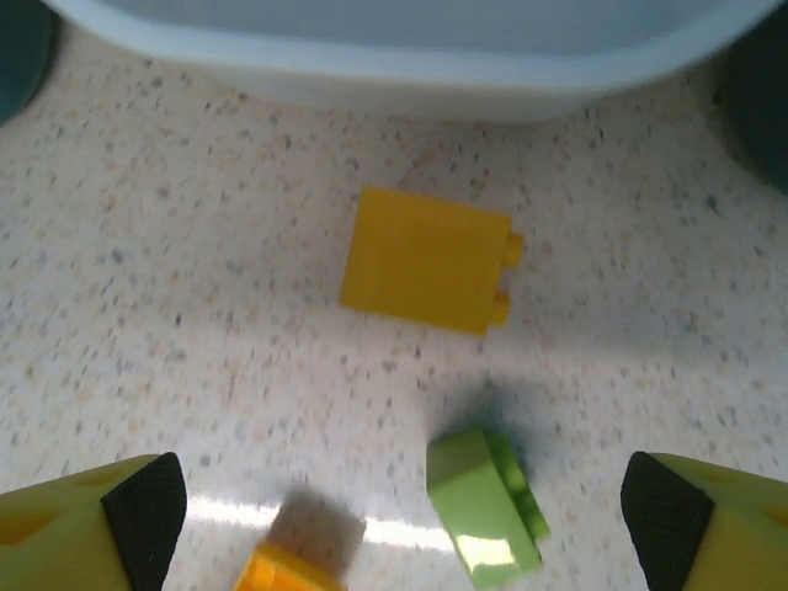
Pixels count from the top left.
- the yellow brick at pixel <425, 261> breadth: 1.5 inches
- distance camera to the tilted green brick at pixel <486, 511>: 4.9 inches
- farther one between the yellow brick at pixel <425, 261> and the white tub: the yellow brick
